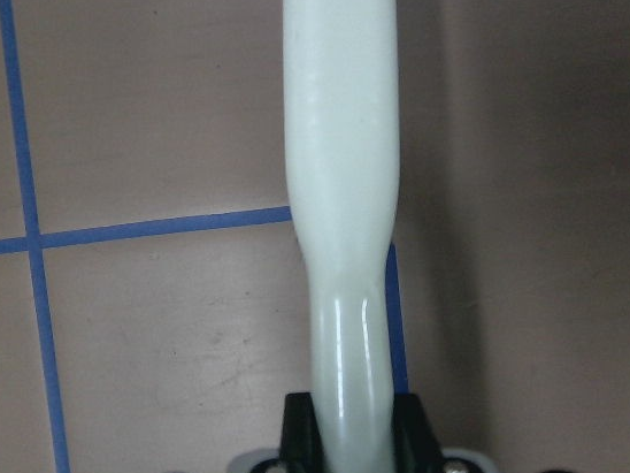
pixel (324, 60) depth estimate: 0.167 m.
pixel (112, 411) depth value: 0.371 m.
pixel (613, 323) depth from viewpoint: 0.345 m.
estimated depth of pixel (477, 314): 0.350 m.
3D distance between pixel (112, 411) and pixel (324, 60): 0.306 m.
pixel (118, 394) distance from viewpoint: 0.370 m.
pixel (391, 174) range from camera: 0.166 m.
